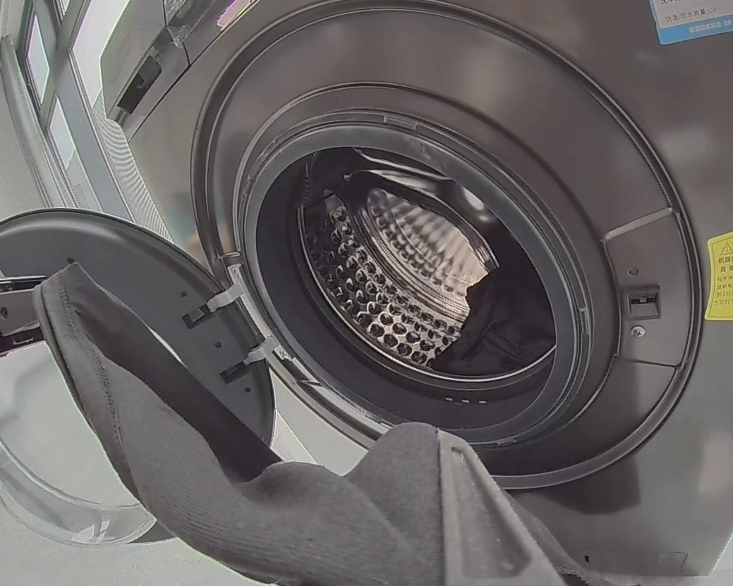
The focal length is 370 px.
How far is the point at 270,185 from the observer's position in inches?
11.36

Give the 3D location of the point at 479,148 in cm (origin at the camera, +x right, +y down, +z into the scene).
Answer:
(6.0, -7.8, 18.2)

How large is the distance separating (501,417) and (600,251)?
0.203 metres

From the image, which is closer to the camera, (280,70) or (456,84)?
(456,84)

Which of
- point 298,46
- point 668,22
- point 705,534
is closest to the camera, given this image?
point 668,22

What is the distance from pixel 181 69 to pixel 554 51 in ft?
0.952

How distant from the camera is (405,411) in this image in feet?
1.290

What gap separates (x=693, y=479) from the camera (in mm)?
212

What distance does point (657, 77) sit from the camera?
109mm

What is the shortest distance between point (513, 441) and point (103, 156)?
2.673 meters

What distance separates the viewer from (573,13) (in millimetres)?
113

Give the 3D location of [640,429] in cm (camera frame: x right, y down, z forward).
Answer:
(19.5, 10.8, 21.9)

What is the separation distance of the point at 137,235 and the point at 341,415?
1.016 ft

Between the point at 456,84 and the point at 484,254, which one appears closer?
the point at 456,84

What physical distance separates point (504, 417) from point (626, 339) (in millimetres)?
157

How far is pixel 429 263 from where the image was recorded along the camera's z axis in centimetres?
60.6

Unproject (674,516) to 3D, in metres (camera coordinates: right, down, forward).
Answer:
(0.275, 0.224, 0.245)

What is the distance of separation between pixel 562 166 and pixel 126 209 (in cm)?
255.5

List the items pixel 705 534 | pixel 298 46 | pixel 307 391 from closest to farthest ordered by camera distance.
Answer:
pixel 298 46
pixel 705 534
pixel 307 391

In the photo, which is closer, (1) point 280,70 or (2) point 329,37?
(2) point 329,37

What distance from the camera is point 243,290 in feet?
1.339

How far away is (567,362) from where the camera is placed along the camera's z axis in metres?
0.226

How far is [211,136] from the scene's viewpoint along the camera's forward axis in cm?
29.7
